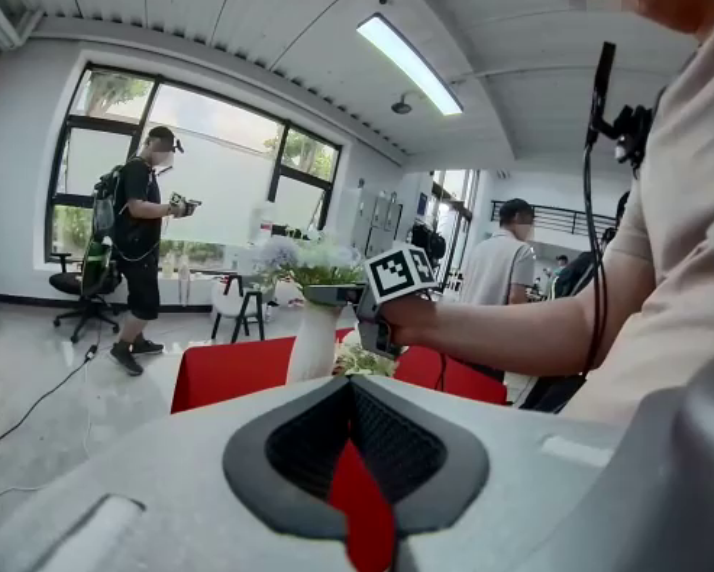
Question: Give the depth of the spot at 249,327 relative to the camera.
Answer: 2.25 m

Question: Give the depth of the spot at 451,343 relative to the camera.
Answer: 0.28 m

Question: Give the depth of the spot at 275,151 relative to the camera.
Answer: 2.51 m

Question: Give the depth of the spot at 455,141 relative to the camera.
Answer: 2.66 m

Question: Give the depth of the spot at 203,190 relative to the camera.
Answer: 2.16 m

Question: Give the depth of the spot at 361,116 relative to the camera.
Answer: 2.59 m

